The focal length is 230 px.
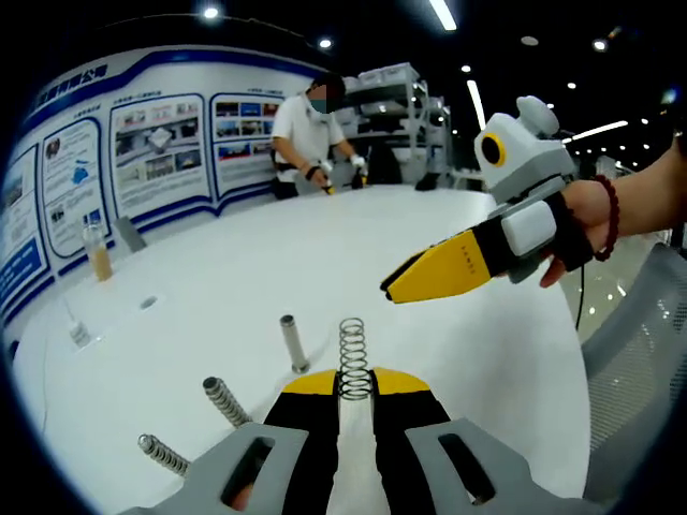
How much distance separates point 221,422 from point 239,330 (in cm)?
12.4

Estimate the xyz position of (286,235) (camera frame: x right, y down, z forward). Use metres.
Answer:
(-0.167, -0.073, 0.583)

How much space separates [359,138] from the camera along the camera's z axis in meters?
2.244

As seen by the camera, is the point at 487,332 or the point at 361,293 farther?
the point at 361,293

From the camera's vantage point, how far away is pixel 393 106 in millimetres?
2991

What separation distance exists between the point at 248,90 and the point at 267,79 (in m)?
0.321

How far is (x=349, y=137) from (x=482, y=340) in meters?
2.454

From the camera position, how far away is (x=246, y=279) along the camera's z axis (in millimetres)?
362

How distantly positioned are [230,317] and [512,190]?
33.8cm

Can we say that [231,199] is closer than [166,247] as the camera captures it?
No

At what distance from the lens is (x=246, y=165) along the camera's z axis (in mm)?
2055

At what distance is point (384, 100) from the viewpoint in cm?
227.0

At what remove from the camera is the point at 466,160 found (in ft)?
16.195

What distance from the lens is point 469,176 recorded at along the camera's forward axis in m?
4.877

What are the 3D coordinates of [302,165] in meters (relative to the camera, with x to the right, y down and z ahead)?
(-0.270, -0.558, 1.201)

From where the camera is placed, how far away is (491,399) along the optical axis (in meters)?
0.136

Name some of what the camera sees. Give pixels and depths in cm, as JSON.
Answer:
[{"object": "person", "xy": [309, 122], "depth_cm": 128.7}]

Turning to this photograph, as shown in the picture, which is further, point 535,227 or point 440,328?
point 440,328
